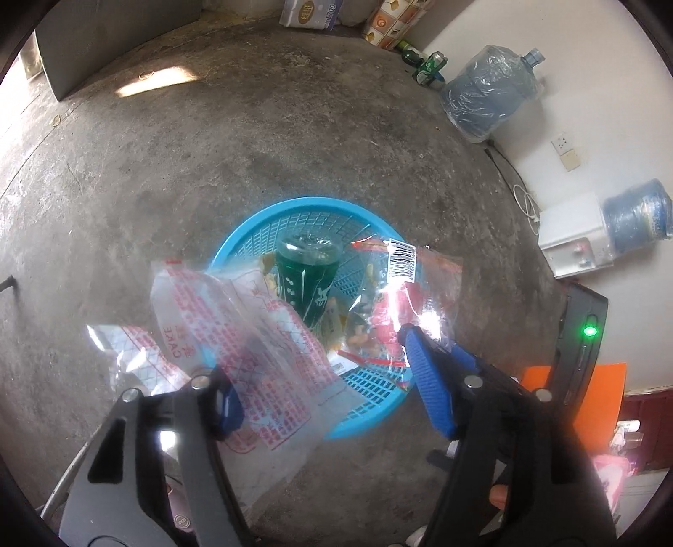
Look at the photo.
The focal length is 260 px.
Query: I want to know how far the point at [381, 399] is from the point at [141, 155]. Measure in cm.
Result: ~58.2 cm
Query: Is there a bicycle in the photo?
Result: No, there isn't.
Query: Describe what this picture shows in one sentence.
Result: A two-armed gripper setup holds clear plastic packaging over a blue plastic basket with a green container in it, with large water bottles near a white wall.
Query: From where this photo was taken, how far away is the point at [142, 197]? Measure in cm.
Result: ~35.7 cm
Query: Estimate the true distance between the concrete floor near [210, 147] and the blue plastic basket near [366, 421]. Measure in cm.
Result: ~52.2 cm
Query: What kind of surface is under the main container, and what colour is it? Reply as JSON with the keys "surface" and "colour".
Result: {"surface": "bare concrete-like floor", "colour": "grey"}
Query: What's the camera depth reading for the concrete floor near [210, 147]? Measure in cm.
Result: ~42.7 cm
